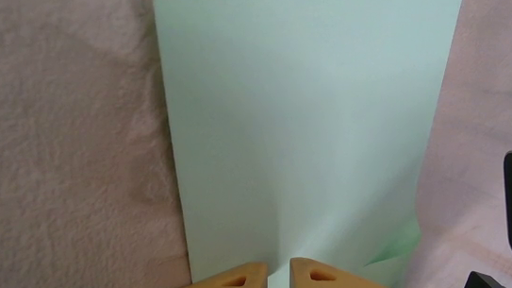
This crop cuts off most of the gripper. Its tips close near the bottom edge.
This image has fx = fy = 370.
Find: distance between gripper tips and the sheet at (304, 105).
About 0.044 m.
